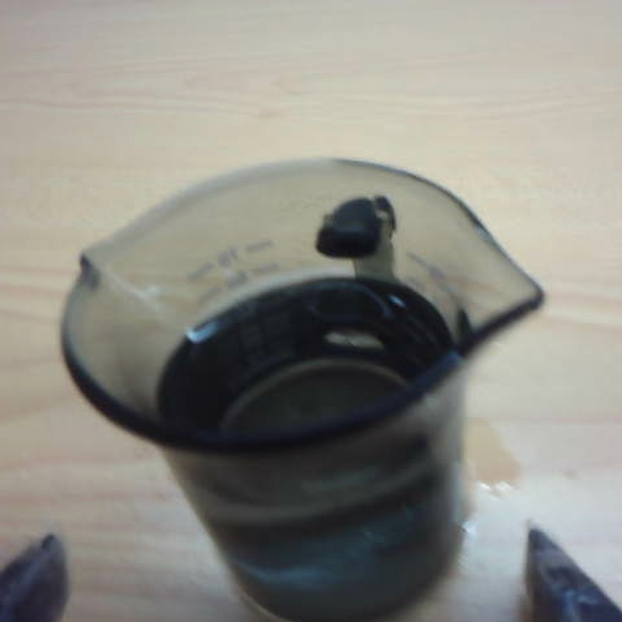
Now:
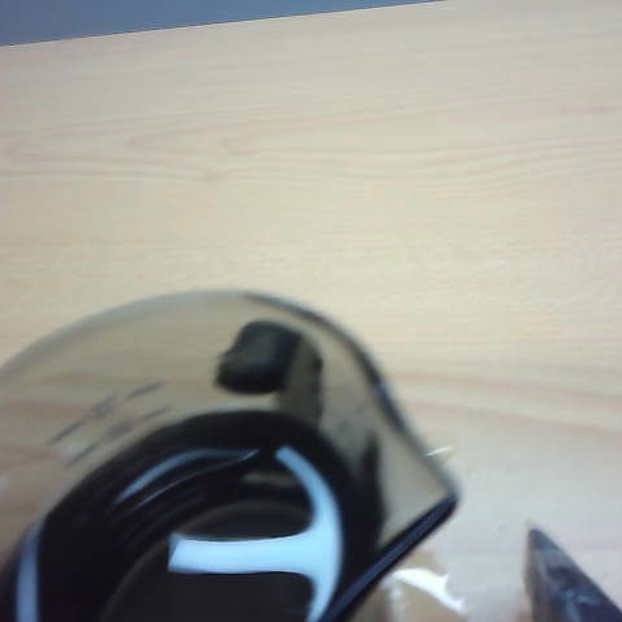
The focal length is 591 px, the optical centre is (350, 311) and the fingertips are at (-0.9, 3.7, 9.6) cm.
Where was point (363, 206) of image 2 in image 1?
[414, 142]
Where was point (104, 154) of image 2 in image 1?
[165, 91]
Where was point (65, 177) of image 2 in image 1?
[128, 110]
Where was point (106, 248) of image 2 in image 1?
[171, 171]
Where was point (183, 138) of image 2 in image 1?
[237, 79]
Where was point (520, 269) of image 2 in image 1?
[564, 199]
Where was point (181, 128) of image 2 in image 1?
[235, 70]
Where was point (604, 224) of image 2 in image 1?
out of view
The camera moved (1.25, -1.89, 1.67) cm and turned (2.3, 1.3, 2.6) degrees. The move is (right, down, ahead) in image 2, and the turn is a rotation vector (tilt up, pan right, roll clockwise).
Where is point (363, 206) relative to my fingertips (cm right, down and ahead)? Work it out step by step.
Same point in image 1: (414, 142)
Lens distortion: small
Without the rotation = (414, 142) rotated by (-2.3, -1.3, -2.6) degrees = (393, 165)
Parallax in y = 165 - 206 = -41 px
Pixels from centre = 165 - 311 = -146 px
Depth = (focal length * move down - pixels from centre * move ahead) / parallax = (591 * (-1.89) - (-146) * 1.67) / (-41) = (-1116.99 - (-243.82)) / (-41) = -873.17 / (-41) = 21.3 cm
Right of the camera = (x - centre x) * depth / focal length = (363 - 350) * 21.3 / 591 = 0.5 cm
Down from the camera = (y - centre y) * depth / focal length = (206 - 311) * 21.3 / 591 = -3.8 cm
From the fingertips = (right, down, depth) - fingertips = (0.5, -3.8, 21.3) - (-0.9, 3.7, 9.6) = (1.4, -7.5, 11.7) cm
Between the fingers? no
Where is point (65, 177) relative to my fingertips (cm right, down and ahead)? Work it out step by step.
Same point in image 1: (128, 110)
Lens distortion: small
Without the rotation = (128, 110) rotated by (-2.3, -1.3, -2.6) degrees = (107, 145)
Parallax in x = 107 - 65 = 42 px
Pixels from centre = 107 - 350 = -243 px
Depth = (focal length * move right - pixels from centre * move ahead) / parallax = (591 * 1.25 - (-243) * 1.67) / 42 = (738.75 - (-405.81)) / 42 = 1144.56 / 42 = 27.3 cm
Right of the camera ~ -13.0 cm
Down from the camera ~ -6.1 cm
From the fingertips = (right, down, depth) - fingertips = (-13.0, -6.1, 27.3) - (-0.9, 3.7, 9.6) = (-12.1, -9.8, 17.7) cm
Between the fingers? no
